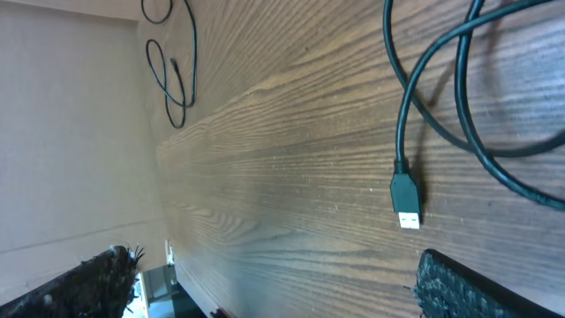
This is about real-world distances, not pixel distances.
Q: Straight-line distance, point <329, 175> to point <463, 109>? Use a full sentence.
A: Point <329, 175> and point <463, 109> are 124 mm apart.
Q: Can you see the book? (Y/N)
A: N
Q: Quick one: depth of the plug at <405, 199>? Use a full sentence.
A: Seen from the camera, the plug at <405, 199> lies at a depth of 172 mm.
